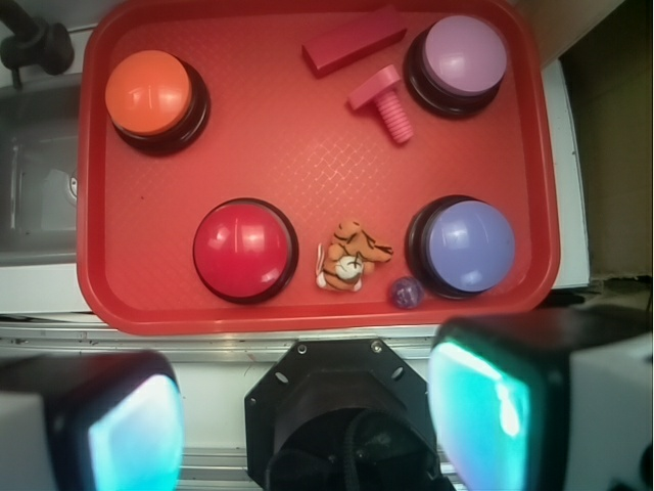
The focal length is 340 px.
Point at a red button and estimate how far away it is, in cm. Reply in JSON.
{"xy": [244, 249], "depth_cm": 24.5}
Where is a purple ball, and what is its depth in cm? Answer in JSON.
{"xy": [405, 294], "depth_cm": 26.3}
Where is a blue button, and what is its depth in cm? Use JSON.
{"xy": [469, 243], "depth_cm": 25.6}
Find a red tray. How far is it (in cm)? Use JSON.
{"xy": [306, 153], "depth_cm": 28.2}
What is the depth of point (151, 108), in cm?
25.1
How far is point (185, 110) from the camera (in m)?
0.258
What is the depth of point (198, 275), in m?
0.258
